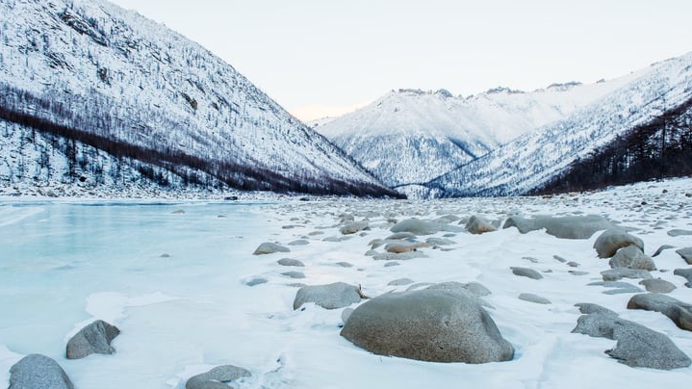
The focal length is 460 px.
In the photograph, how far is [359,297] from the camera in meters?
5.76

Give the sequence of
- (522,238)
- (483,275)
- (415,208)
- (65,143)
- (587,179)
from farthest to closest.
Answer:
1. (587,179)
2. (65,143)
3. (415,208)
4. (522,238)
5. (483,275)

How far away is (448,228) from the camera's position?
42.2 feet

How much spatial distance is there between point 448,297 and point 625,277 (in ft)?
12.6

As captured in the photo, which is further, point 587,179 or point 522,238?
point 587,179

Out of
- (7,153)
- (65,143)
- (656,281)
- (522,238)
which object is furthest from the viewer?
(65,143)

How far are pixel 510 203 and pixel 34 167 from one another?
48843 mm

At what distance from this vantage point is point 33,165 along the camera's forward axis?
4958 centimetres

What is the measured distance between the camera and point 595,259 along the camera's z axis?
8.25 meters

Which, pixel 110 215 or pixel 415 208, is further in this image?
pixel 415 208

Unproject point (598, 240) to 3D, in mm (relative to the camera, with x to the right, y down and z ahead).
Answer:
(4793, 870, 8686)

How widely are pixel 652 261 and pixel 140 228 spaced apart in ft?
48.7

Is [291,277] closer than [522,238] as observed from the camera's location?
Yes

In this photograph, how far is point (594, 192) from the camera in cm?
4081

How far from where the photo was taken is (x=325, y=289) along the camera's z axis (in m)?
5.72

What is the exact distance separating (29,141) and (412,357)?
63.4 meters

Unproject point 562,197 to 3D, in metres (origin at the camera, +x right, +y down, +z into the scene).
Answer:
(18.56, 0.29, 39.16)

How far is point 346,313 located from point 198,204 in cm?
3963

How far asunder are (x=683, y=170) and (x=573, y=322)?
152 ft

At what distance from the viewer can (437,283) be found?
6232mm

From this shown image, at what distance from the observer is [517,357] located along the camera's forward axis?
391 centimetres

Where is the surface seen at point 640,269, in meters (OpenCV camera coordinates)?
(4.54, 1.15, 7.04)

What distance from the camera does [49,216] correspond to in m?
20.7
